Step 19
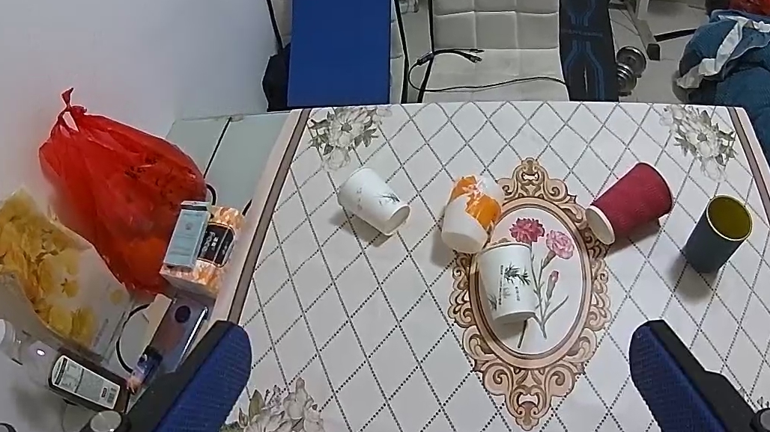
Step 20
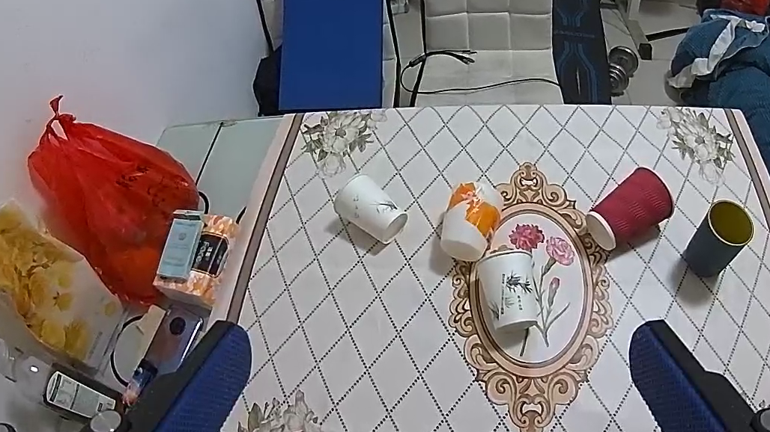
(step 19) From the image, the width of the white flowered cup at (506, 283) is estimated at 0.068 meters.
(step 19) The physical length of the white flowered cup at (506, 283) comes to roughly 0.099 meters.
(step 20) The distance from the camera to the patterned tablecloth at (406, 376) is 0.527 meters.
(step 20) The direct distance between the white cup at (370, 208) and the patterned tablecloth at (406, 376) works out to 0.227 meters.
